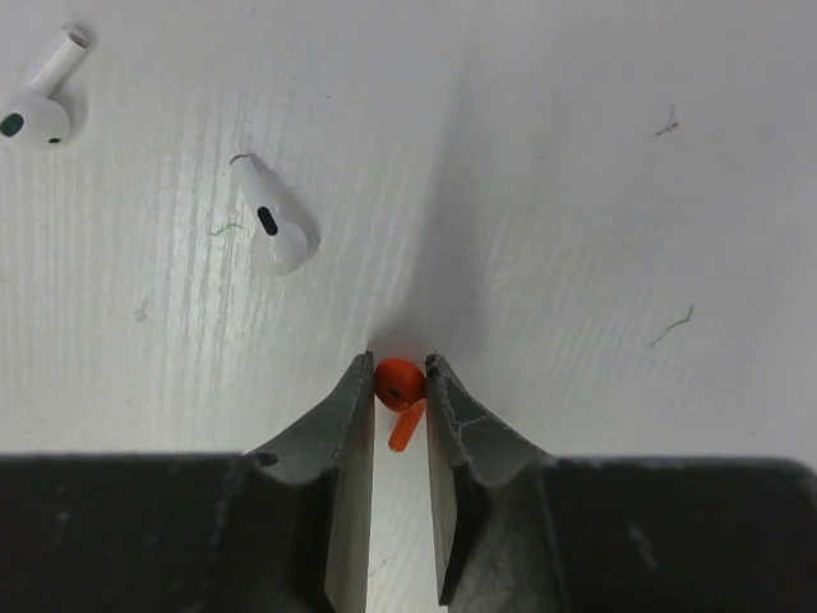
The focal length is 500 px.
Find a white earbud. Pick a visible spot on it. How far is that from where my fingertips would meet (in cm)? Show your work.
Where the fingertips would meet: pixel (402, 364), depth ≈ 14.9 cm
White earbud: pixel (35, 121), depth ≈ 11.9 cm
Ahead = object depth - fingertip depth = 11.9 - 14.9 = -3.0 cm
Right of the fingertips ≈ -8.8 cm
Down from the fingertips ≈ -6.2 cm
Straight-line distance = sqrt(ahead^2 + right^2 + down^2) = sqrt((-3.0)^2 + (-8.8)^2 + (-6.2)^2) = 11.2 cm
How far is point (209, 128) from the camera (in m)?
0.132
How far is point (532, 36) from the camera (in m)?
0.127
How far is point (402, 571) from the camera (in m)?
0.181
